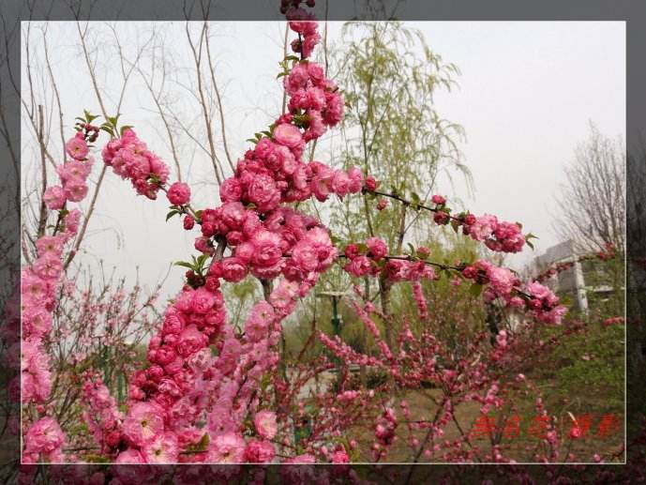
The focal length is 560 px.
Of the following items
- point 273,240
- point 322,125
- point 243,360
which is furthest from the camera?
point 243,360

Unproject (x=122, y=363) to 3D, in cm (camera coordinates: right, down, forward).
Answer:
(-124, 75, 348)

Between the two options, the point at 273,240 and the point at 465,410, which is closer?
the point at 273,240

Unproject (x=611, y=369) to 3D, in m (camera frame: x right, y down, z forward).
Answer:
(2.92, 1.28, 5.69)

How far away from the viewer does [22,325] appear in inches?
57.1

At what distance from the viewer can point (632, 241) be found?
5.04 m

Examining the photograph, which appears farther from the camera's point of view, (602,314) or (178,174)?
(602,314)

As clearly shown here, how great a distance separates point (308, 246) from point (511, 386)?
12.8ft

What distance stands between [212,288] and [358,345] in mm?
9387

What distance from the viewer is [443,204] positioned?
1680 millimetres

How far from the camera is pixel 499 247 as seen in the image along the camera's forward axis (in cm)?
170

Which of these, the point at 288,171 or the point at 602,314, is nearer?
the point at 288,171

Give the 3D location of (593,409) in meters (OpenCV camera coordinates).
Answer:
(2.80, 1.73, 5.85)

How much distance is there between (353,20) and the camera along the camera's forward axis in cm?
438

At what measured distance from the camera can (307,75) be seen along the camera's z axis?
145 centimetres

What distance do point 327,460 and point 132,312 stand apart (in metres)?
1.72

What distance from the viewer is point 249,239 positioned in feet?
3.79

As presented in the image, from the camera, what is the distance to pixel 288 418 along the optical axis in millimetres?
3635

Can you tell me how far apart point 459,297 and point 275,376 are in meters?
3.77

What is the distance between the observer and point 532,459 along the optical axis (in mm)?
4034

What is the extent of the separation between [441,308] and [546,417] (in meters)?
2.56

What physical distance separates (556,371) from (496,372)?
326 cm

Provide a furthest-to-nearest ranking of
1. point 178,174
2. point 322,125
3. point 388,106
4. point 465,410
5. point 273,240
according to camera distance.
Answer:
point 465,410 > point 388,106 > point 178,174 > point 322,125 > point 273,240
